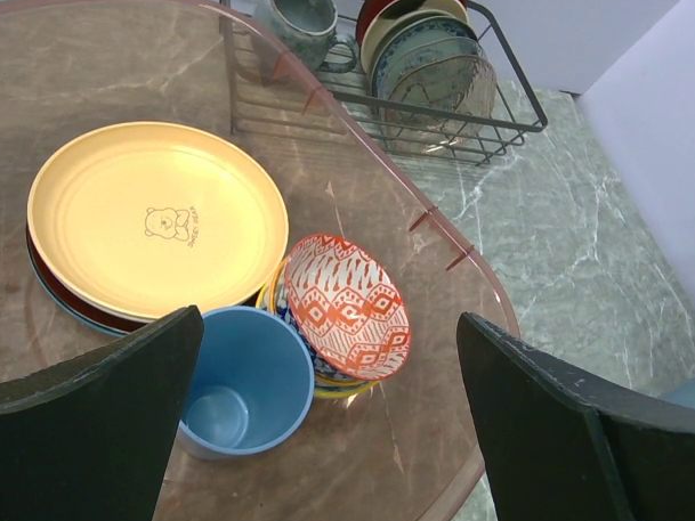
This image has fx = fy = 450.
1. Along the viewing direction, how far away is point (344, 251)? Tell me briefly.
From the viewpoint of this photo, point (344, 251) is 36.3 centimeters away.
2. How far does the camera sit from point (515, 167)? Tell me briefly.
The estimated depth of point (515, 167) from the camera is 70.6 centimeters.
3. Which is the more distant of point (104, 201) and point (607, 375)? Tell me briefly.
In this photo, of point (104, 201) and point (607, 375), the more distant one is point (607, 375).
4. Relative to the camera, is point (463, 347) nearer than point (663, 390)?
yes
